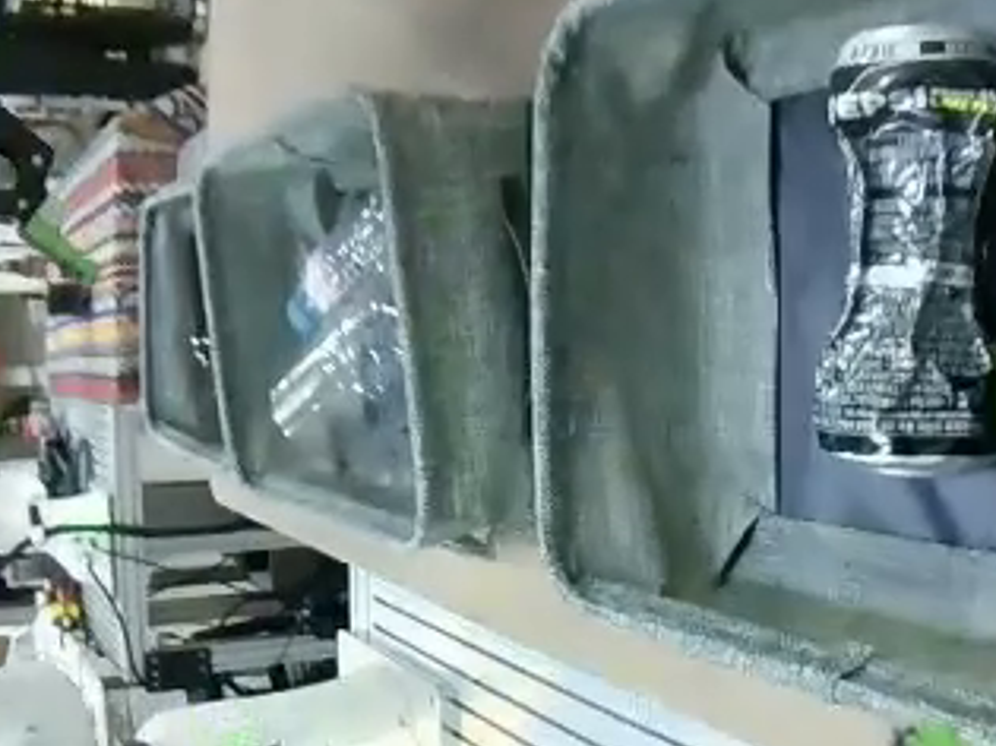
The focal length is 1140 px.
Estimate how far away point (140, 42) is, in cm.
368.7
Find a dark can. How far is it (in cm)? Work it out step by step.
Location: (912, 377)
Endpoints: (913, 26), (913, 472)
Size in pixels = 472 - 26 = 446 px
Physical size ≈ 13.8 cm
Distance from the camera = focal length * physical size / size in pixels = 1140 * 13.8 / 446 = 35.3 cm
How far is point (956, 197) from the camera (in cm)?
32.3
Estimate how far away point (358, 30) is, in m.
0.766
